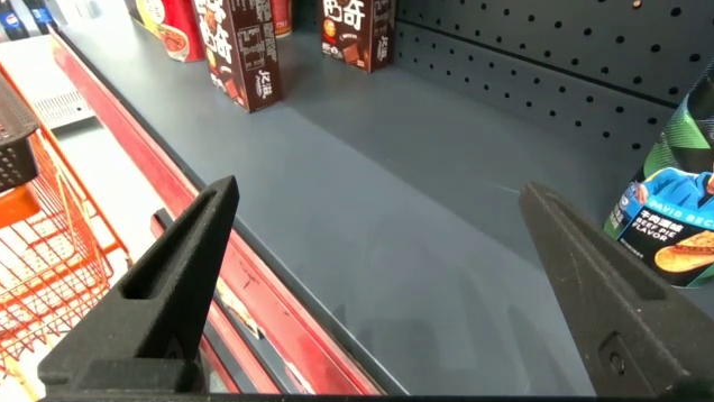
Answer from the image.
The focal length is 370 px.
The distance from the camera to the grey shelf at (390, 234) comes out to 10.2 in.
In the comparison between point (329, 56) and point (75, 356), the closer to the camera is point (75, 356).
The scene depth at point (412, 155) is 12.5 in.
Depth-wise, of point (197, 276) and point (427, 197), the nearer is point (197, 276).
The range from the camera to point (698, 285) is 9.1 in.
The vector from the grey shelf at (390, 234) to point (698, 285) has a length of 7.7 in.
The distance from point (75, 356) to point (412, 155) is 11.0 in.
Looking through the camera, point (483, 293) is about 9.0 in away.
